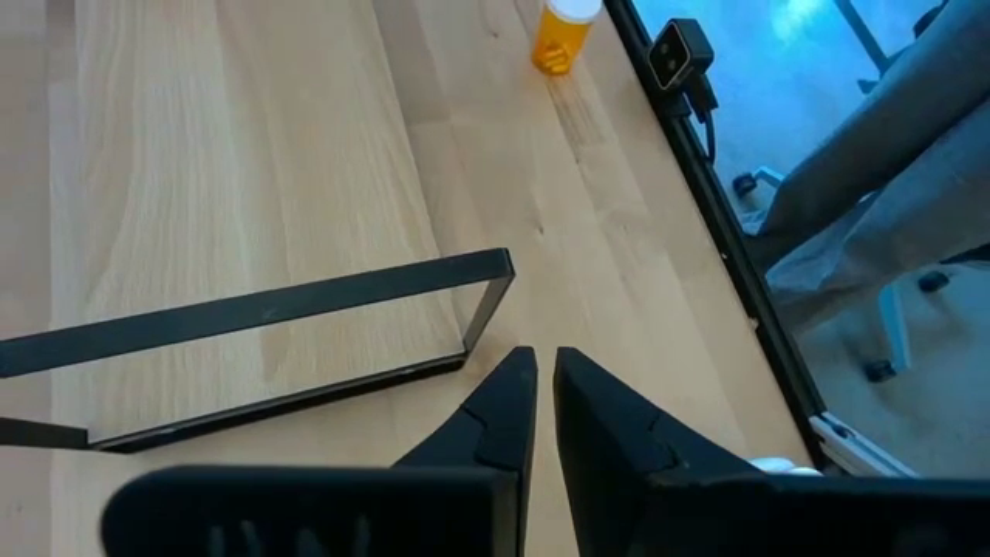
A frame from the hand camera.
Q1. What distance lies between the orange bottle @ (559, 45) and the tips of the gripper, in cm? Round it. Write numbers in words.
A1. thirty-nine centimetres

